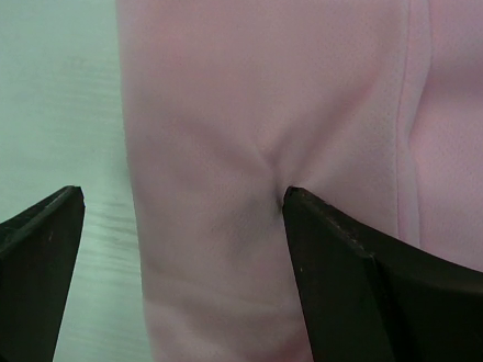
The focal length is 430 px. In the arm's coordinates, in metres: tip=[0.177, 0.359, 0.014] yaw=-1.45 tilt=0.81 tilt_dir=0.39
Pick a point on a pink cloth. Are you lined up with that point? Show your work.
Pink cloth: pixel (328, 32)
Where the gripper would land, going straight down: (187, 193)
Offset right in the picture ≈ 0.047 m
Offset up in the picture ≈ 0.056 m
Picture right, in the arm's axes = (cos(yaw), sin(yaw)) = (cos(-1.45), sin(-1.45)) = (0.121, -0.993)
Picture up, in the arm's axes = (-sin(yaw), cos(yaw)) = (0.993, 0.121)
Move = offset right · picture right + offset up · picture up = 0.047 · (0.121, -0.993) + 0.056 · (0.993, 0.121) = (0.061, -0.040) m
New position = tip + move = (0.177, 0.359) + (0.061, -0.040) = (0.238, 0.319) m
Distance to move = √(0.061² + (-0.040)²) = 0.073 m
Lined up (within 0.02 m)? 0.073 ≥ 0.02, so no
